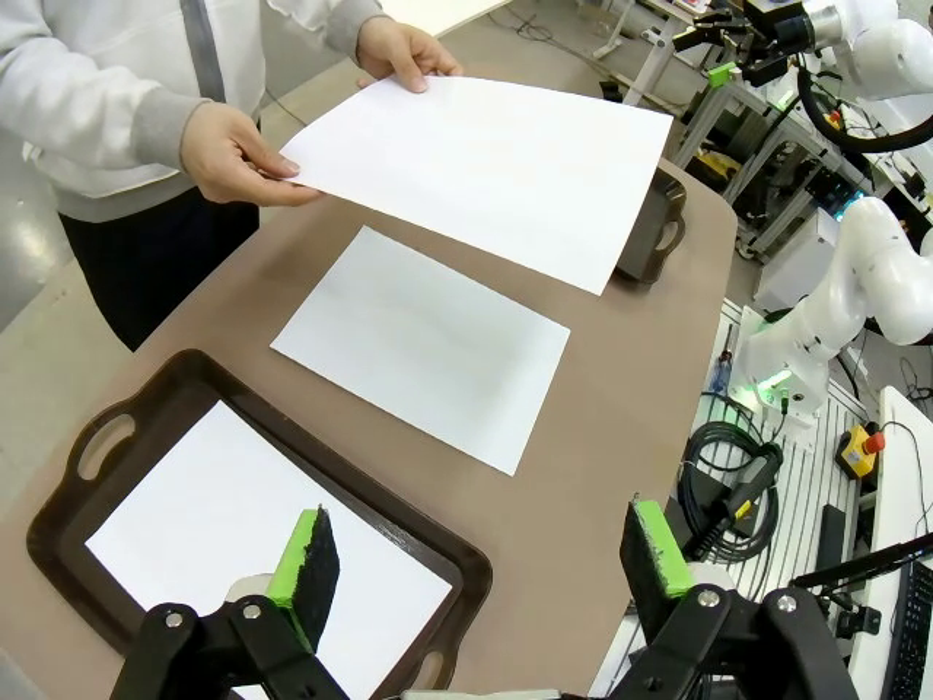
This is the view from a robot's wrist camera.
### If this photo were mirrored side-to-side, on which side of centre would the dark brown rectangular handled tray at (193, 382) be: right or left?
right

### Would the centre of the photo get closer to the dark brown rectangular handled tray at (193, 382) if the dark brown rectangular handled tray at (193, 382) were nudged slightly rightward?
yes

